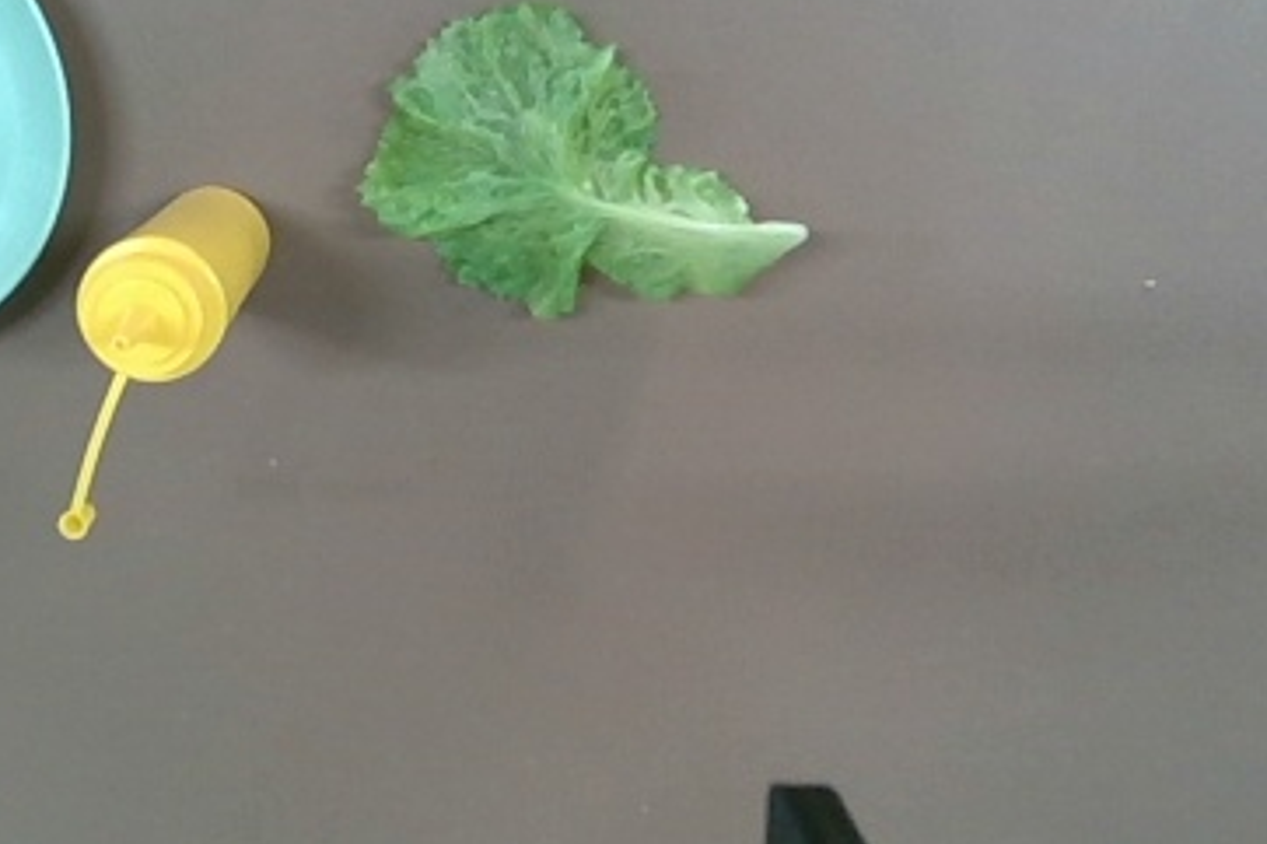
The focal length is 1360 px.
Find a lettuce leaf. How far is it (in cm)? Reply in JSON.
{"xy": [551, 162], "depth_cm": 54.0}
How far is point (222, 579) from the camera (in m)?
0.608
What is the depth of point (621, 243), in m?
0.547
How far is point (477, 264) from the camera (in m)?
0.566
